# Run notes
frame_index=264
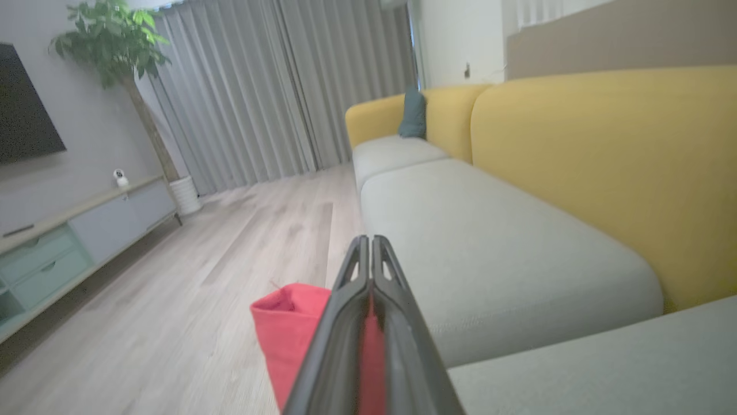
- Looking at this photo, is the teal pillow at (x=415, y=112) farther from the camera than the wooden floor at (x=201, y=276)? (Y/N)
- Y
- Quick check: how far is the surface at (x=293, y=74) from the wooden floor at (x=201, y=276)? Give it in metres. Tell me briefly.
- Around 2.58 m.
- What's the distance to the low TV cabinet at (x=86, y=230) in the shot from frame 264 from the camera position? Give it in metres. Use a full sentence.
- The camera is 1.67 m from the low TV cabinet at (x=86, y=230) in the shot from frame 264.
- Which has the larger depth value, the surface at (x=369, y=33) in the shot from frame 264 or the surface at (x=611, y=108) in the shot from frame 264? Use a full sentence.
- The surface at (x=369, y=33) in the shot from frame 264 is further.
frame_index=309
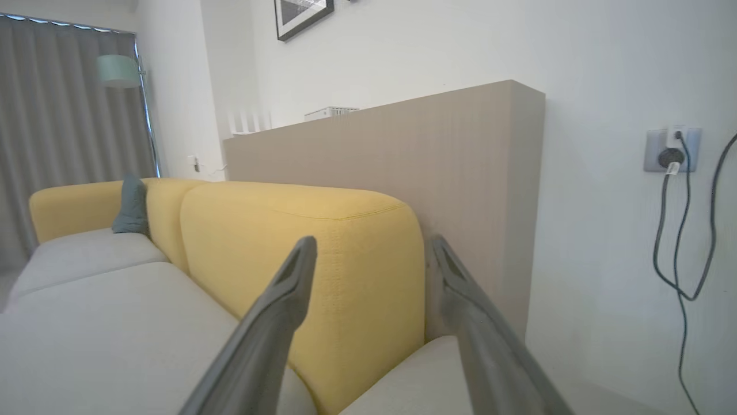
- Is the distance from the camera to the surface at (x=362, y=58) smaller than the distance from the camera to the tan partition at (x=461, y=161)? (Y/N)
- N
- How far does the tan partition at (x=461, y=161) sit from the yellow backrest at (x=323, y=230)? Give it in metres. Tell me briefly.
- The distance is about 0.34 m.
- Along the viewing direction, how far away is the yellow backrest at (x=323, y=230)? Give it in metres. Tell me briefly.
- 0.53 m.
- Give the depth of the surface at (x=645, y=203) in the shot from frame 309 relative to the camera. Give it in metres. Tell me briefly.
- It's 0.61 m away.
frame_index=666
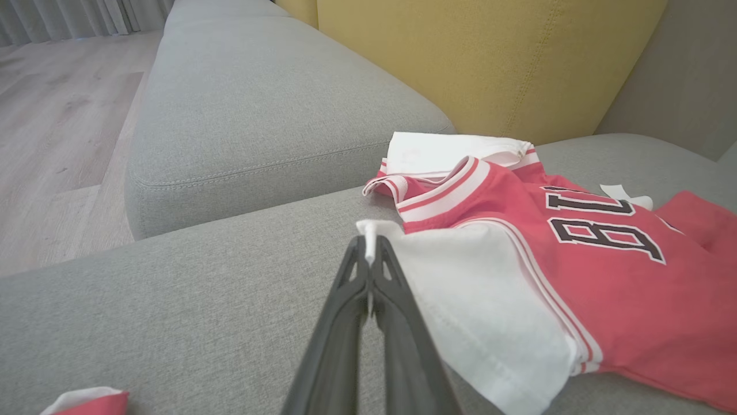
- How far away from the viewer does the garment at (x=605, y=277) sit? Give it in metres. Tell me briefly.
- Estimated at 0.17 m.
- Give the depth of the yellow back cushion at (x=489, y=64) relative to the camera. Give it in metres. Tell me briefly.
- Depth: 0.48 m.
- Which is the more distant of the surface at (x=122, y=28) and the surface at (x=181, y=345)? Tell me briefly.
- The surface at (x=122, y=28) lies farther out.
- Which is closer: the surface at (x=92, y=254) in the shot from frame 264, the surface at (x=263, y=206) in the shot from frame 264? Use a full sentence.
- The surface at (x=92, y=254) in the shot from frame 264 is nearer the lens.
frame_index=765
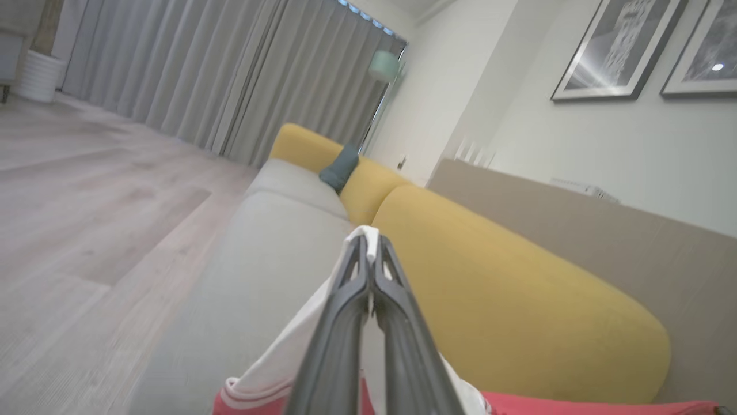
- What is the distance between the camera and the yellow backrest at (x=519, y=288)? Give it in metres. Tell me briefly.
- I'd say 0.61 m.
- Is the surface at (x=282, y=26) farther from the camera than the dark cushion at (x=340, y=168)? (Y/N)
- Y
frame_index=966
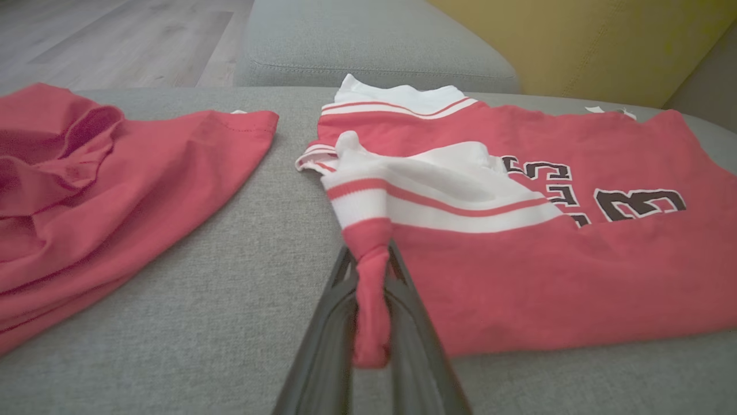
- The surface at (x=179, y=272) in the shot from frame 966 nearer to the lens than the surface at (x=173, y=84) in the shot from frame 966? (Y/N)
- Y
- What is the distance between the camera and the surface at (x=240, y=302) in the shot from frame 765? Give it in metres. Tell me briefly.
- That's 0.52 m.
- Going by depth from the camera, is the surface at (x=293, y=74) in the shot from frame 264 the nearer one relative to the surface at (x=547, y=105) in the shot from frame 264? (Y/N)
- N
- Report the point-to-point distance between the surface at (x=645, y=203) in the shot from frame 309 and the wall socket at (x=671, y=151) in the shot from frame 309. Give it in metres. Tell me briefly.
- Approximately 0.12 m.
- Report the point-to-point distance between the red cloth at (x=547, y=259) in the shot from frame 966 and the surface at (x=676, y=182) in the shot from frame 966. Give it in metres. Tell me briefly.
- It comes to 0.20 m.
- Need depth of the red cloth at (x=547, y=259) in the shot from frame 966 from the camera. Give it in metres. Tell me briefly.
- 0.14 m or so.
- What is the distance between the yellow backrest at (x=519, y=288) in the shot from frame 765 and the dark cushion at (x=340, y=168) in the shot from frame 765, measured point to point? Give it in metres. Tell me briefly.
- ~1.81 m
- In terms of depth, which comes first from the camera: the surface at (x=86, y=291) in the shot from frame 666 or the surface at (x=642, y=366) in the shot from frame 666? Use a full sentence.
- I'd say the surface at (x=642, y=366) in the shot from frame 666.
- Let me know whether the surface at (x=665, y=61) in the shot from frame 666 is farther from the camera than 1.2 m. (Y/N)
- N
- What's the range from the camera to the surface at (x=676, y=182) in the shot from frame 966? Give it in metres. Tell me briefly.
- Its depth is about 0.23 m.
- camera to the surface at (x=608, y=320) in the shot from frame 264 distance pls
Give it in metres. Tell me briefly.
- Its depth is about 0.52 m.
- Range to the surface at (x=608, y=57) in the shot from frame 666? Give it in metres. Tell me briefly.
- 0.45 m or so.
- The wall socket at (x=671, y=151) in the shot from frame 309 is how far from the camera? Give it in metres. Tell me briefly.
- The depth is 0.56 m.
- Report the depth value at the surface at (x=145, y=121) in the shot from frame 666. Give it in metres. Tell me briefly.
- That's 0.44 m.
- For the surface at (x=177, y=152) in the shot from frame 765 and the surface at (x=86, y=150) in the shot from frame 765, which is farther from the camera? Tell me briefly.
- Farther: the surface at (x=177, y=152) in the shot from frame 765
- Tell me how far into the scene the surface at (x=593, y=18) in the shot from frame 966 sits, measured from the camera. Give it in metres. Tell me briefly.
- 0.46 m.
